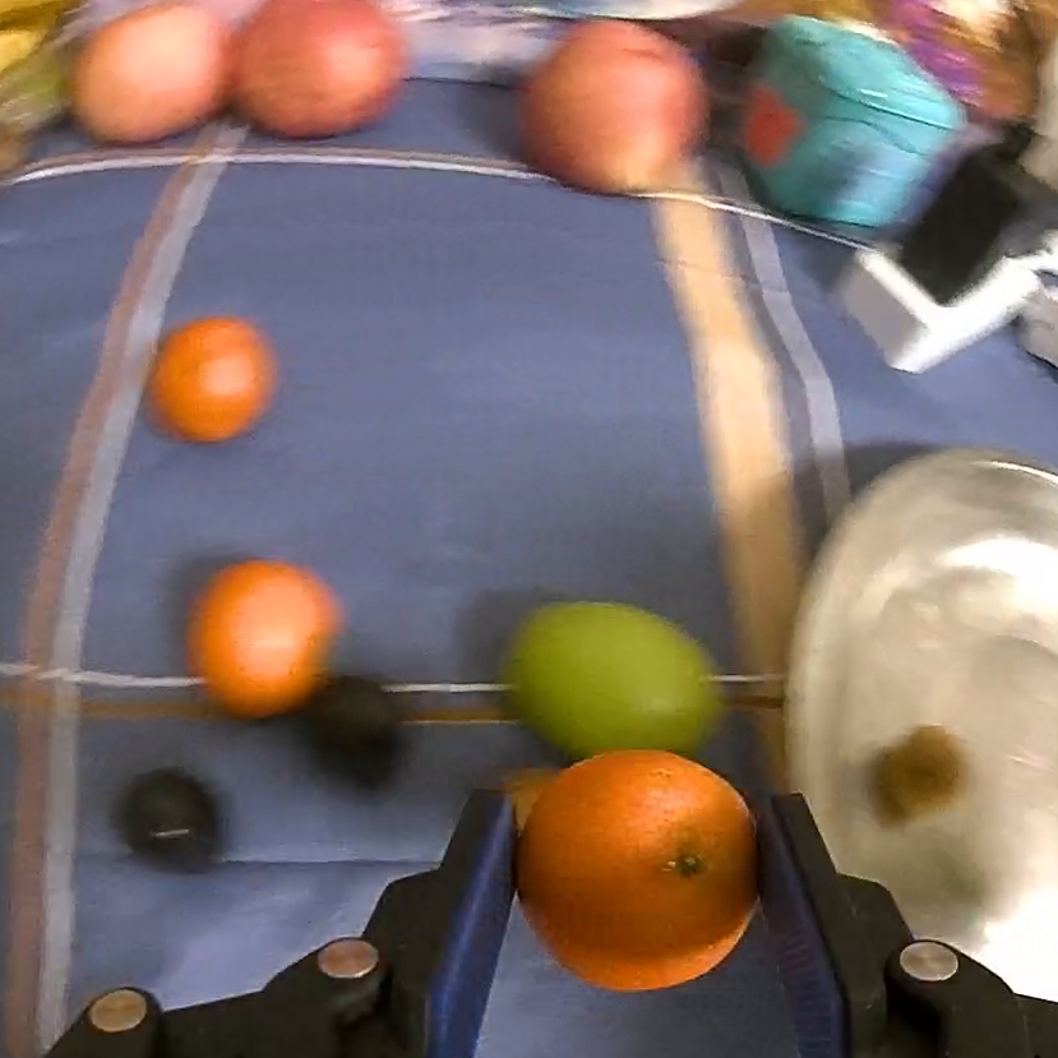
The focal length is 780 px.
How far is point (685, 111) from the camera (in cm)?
27.7
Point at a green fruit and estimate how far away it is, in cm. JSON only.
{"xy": [603, 677], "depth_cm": 17.7}
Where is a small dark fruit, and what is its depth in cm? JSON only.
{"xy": [170, 821], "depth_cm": 14.4}
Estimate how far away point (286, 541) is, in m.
0.20
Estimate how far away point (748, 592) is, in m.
0.23
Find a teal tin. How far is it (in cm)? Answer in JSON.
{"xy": [844, 124], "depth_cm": 29.0}
